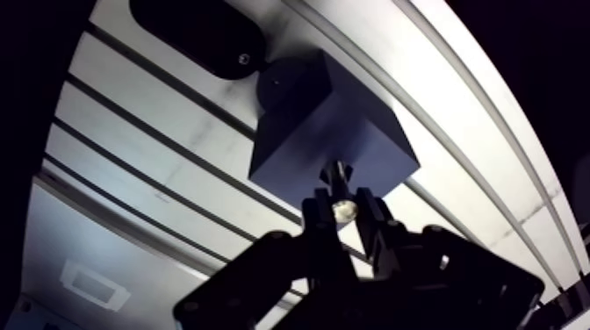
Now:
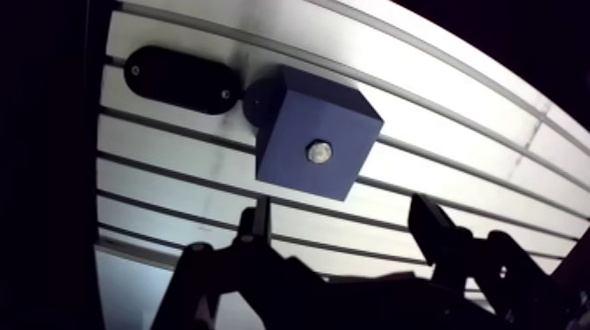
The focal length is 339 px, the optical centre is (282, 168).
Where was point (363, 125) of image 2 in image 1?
[397, 162]
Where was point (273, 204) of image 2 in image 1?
[247, 197]
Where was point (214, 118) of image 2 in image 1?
[219, 82]
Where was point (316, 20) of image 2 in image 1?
[382, 16]
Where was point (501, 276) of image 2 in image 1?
on the gripper
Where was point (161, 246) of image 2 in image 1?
[108, 200]
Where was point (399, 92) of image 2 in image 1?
[431, 128]
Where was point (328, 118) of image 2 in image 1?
[365, 139]
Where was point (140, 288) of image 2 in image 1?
[72, 236]
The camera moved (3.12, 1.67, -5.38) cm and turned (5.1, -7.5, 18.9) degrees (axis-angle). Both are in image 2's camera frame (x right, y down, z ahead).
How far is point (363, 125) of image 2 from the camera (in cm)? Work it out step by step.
Match in image 1: (397, 162)
Lens distortion: small
Corrected for the turn = (397, 162) rotated by (-5.1, 7.5, -18.9) degrees = (444, 146)
Shift in x = 444 − 363 = 81 px
Pixels from centre = 444 − 282 = 162 px
Depth = (focal length × move right − pixels from centre × move ahead) / shift = (339 × 3.12 − 162 × (-5.38)) / 81 = (1057.68 − (-871.56)) / 81 = 1929.24 / 81 = 23.8 cm
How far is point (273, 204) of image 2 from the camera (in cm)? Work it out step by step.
Match in image 1: (247, 197)
Lens distortion: small
Corrected for the turn = (247, 197) rotated by (-5.1, 7.5, -18.9) degrees = (307, 230)
Shift in x = 307 − 273 = 34 px
Pixels from centre = 307 − 282 = 25 px
Depth = (focal length × move right − pixels from centre × move ahead) / shift = (339 × 3.12 − 25 × (-5.38)) / 34 = (1057.68 − (-134.5)) / 34 = 1192.18 / 34 = 35.1 cm
